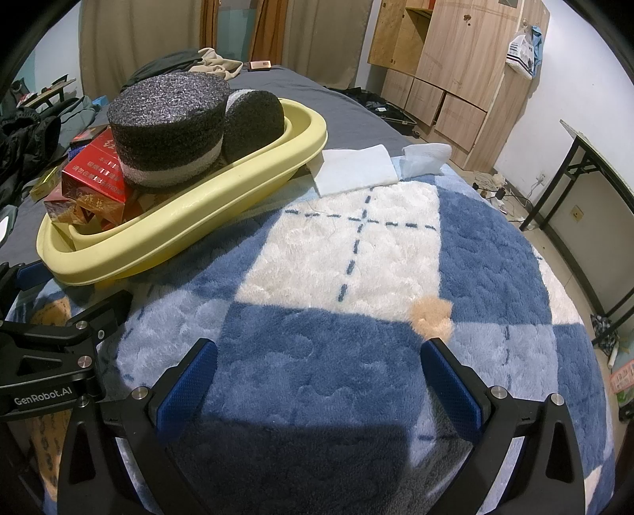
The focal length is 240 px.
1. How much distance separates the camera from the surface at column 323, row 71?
That's 1.410 meters.
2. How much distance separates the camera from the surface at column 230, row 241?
That's 0.156 meters.
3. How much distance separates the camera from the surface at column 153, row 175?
That's 0.122 meters.
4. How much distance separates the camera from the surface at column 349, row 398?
That's 0.110 meters.
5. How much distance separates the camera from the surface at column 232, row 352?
That's 0.118 meters.
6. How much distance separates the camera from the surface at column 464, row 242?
That's 0.175 meters.
